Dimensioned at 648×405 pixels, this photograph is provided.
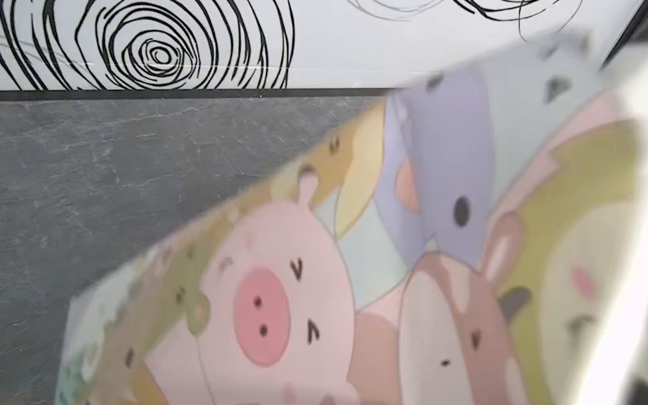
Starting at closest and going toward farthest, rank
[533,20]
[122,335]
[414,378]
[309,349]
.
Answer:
[414,378], [309,349], [122,335], [533,20]

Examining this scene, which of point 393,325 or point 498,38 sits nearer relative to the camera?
point 393,325

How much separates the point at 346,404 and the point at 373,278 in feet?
0.098

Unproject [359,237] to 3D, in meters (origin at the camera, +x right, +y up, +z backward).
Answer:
(0.011, -0.009, -0.122)

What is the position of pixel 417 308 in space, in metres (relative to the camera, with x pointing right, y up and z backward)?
(0.023, -0.024, -0.100)

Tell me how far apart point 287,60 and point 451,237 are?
1.751ft

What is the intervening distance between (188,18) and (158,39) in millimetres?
40

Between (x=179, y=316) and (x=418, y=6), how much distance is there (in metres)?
0.527

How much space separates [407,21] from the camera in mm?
596

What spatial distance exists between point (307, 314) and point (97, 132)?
42.3 centimetres

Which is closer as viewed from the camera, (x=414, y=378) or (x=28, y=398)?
(x=414, y=378)

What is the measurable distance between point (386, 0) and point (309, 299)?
525 millimetres

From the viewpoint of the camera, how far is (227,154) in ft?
1.619

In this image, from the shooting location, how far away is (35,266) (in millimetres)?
389

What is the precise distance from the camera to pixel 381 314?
10.8cm

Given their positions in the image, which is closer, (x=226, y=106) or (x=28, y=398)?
(x=28, y=398)

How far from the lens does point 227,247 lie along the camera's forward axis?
6.79 inches

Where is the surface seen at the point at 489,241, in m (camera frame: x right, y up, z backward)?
(0.035, -0.008, -0.087)

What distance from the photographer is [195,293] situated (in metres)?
0.179

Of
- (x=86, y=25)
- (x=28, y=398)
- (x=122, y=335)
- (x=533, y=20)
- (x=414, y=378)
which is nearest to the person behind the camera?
(x=414, y=378)

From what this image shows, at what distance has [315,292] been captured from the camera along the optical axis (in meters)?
0.129

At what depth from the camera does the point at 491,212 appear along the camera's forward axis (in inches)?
3.45

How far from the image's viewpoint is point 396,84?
0.662m
